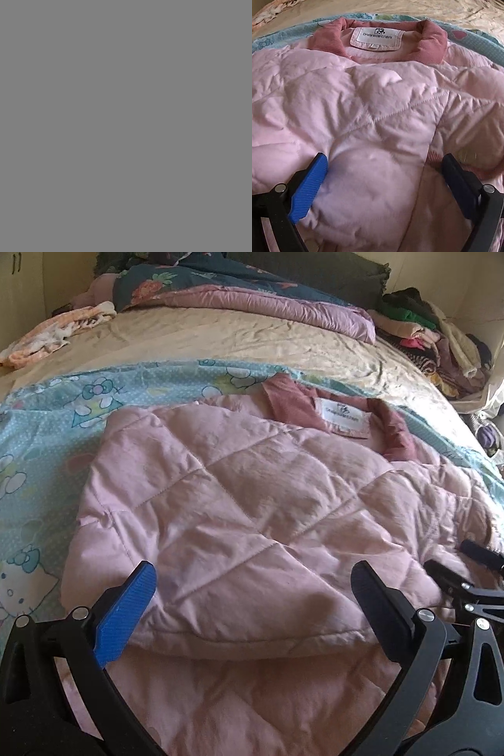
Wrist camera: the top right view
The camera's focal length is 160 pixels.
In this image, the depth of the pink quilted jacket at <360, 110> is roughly 112 millimeters.
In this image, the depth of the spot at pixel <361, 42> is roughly 238 millimeters.
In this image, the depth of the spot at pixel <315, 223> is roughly 77 millimeters.
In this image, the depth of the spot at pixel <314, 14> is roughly 427 millimeters.
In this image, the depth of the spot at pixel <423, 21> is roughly 237 millimeters.
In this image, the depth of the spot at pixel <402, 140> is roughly 104 millimeters.
